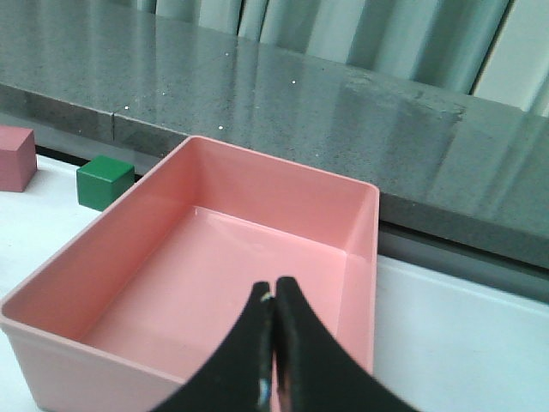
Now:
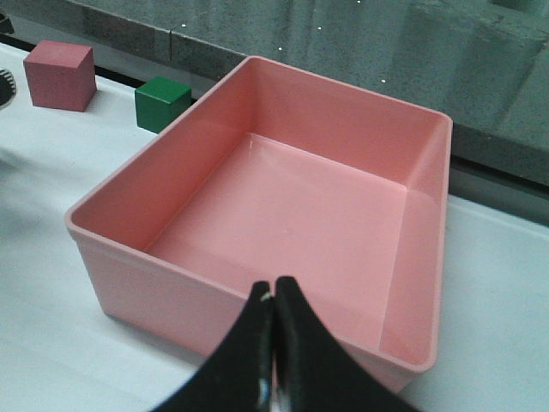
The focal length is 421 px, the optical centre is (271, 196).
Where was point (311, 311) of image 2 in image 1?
on the gripper
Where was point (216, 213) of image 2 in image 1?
[159, 290]
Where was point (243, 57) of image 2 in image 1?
[184, 136]
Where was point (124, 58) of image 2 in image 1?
[67, 138]
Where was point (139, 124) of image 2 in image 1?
[81, 203]
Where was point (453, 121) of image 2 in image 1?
[380, 191]
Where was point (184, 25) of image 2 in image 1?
[126, 107]
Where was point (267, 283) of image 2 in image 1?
on the gripper
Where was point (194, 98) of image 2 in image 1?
[139, 174]
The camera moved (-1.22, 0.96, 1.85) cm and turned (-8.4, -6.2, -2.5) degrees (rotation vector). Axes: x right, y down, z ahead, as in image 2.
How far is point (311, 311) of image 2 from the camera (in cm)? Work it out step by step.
Same point in image 1: it moves with the camera, so can't triangulate
Estimated depth: about 9.4 cm
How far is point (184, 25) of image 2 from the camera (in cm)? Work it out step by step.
Same point in image 1: (126, 107)
Lens distortion: small
Corrected for the turn = (126, 107) rotated by (8.4, 6.2, 2.5) degrees = (176, 38)
Parallax in y = 38 - 25 = 13 px
Pixels from centre = 38 - 196 = -158 px
Depth = (focal length * move down - pixels from centre * move ahead) / parallax = (421 * 0.96 - (-158) * 1.85) / 13 = (404.16 - (-292.3)) / 13 = 696.46 / 13 = 53.6 cm
